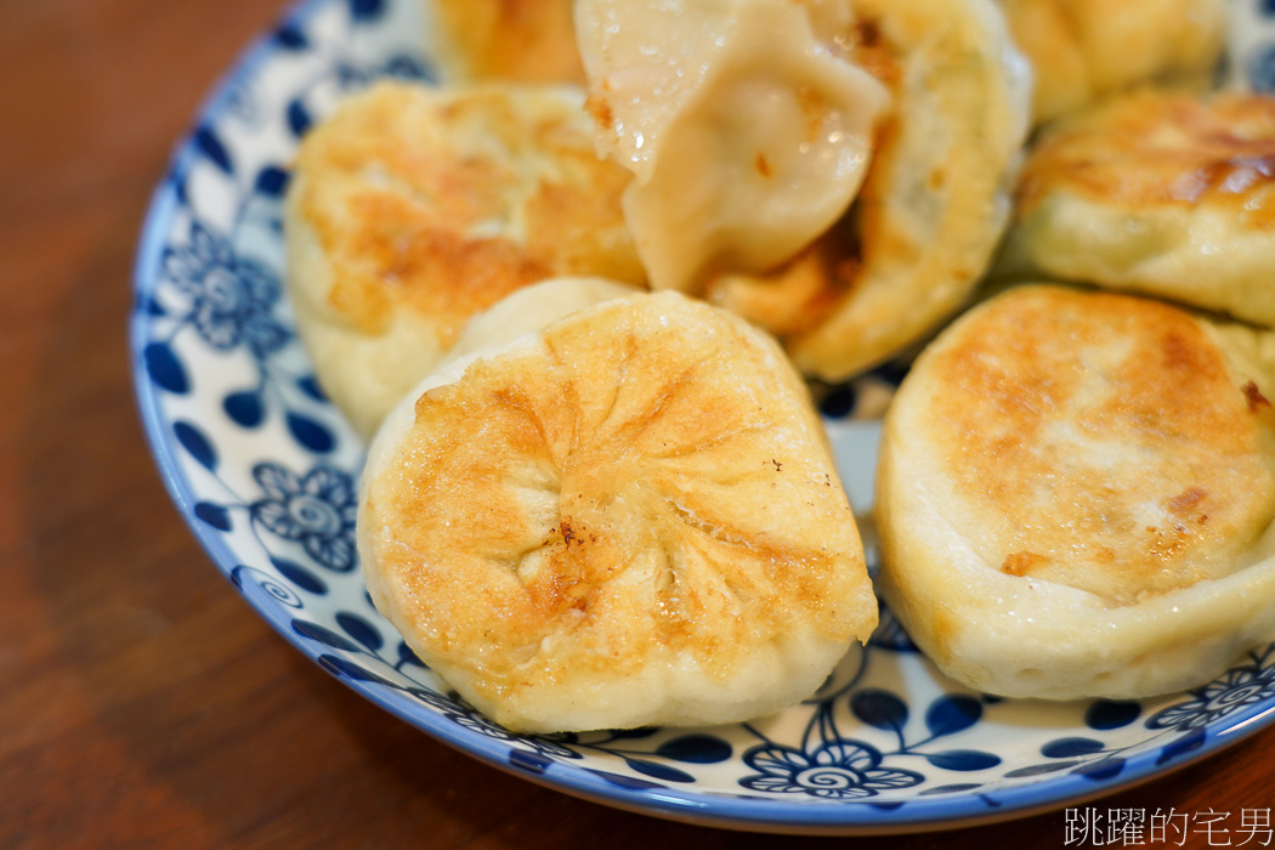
Q1. How far is it from point <734, 691> over to the pan-fried dumpling at <615, 522>?
A1. About 2.5cm.

Q2. Estimate the distance between the camera and the pan-fried dumpling at <615, 522>.
A2. About 17.5cm.

Q3. If I drew a straight line from point <692, 675> to point <63, 701>, how long would it be?
A3. About 9.6cm.

